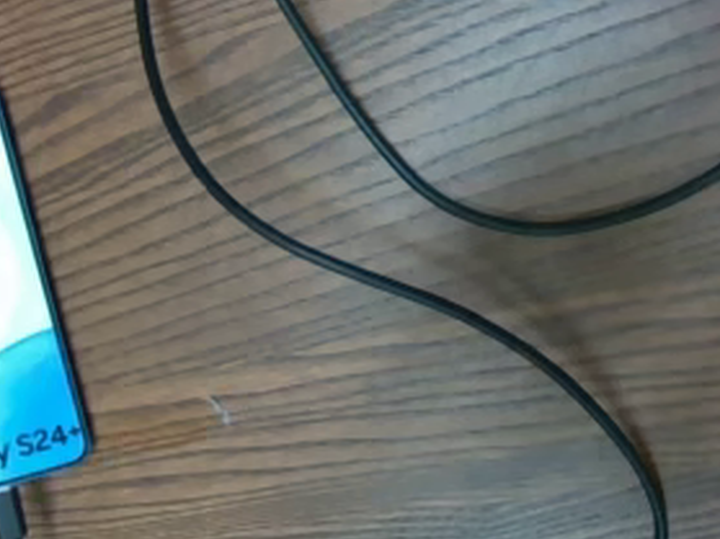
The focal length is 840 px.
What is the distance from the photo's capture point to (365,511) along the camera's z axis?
326 mm

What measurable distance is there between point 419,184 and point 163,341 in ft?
0.396

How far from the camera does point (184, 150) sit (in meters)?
0.313

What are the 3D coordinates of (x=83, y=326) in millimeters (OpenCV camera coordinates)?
(-112, 23, 341)

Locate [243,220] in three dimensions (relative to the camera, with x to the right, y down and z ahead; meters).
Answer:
(-0.043, -0.018, 0.313)

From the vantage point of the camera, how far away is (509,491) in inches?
12.30

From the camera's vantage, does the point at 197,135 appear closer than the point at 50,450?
Yes

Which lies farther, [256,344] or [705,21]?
[256,344]

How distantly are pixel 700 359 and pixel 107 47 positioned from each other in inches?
9.67

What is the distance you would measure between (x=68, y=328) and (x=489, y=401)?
0.566 ft

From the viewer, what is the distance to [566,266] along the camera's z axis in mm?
295

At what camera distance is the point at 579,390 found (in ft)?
0.962

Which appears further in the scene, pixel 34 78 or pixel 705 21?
pixel 34 78

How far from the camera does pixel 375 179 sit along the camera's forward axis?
30.6 cm

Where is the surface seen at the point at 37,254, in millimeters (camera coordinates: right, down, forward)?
(-128, -6, 334)

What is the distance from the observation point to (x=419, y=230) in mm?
305

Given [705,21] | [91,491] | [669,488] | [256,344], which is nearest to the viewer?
[705,21]

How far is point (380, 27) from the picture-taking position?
0.975ft

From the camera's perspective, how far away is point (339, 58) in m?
0.302

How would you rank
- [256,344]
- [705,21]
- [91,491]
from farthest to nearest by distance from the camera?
[91,491]
[256,344]
[705,21]

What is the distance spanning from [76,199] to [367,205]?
11.8 centimetres

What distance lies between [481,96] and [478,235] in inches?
1.91

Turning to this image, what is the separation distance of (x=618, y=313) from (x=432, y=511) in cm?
10.4
